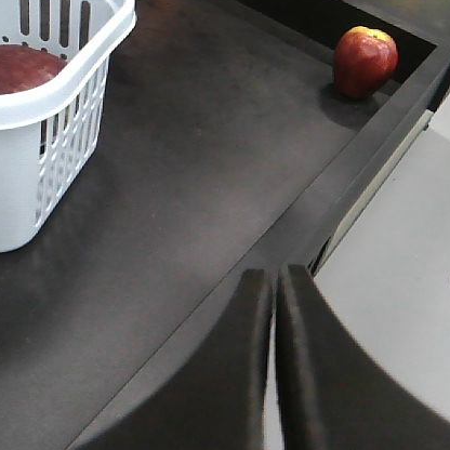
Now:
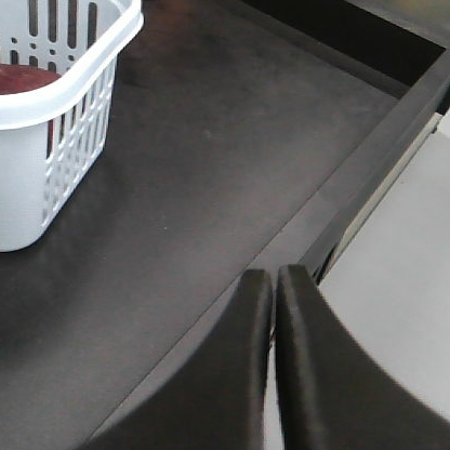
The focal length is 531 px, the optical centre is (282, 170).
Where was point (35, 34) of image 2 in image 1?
[26, 32]
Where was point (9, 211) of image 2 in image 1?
[1, 211]
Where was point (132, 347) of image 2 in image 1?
[125, 345]
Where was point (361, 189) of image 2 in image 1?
[352, 188]
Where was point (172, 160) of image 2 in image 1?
[164, 159]
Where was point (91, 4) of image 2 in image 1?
[84, 3]
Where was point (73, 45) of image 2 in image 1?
[65, 44]
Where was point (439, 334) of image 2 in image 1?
[430, 329]
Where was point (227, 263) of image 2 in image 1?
[219, 261]
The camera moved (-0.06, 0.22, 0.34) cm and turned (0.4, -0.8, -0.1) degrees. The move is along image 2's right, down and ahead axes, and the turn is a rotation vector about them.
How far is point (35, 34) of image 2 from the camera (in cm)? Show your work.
Match in image 1: (26, 32)
Lens distortion: small
With the camera's turn undone = (26, 32) rotated by (-0.4, 0.8, 0.1) degrees = (36, 36)
Disparity in y = 36 − 34 = 2 px, too small to triangulate
Depth by eye ≈ 45.8 cm
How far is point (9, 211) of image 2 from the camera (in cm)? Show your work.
Match in image 1: (1, 211)
Lens distortion: small
With the camera's turn undone = (1, 211) rotated by (-0.4, 0.8, 0.1) degrees = (10, 214)
Disparity in y = 214 − 211 = 3 px, too small to triangulate
Depth by eye ≈ 34.5 cm
